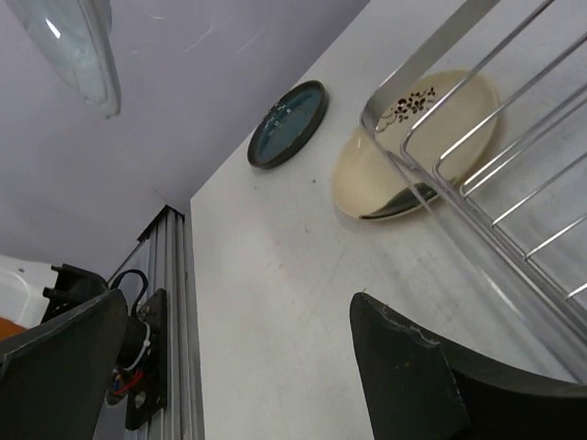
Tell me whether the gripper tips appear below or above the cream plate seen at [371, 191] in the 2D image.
The gripper tips appear below the cream plate seen at [371, 191] in the 2D image.

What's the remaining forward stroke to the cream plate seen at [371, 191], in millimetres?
194mm in the pointing direction.

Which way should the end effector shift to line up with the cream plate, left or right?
My answer: right.

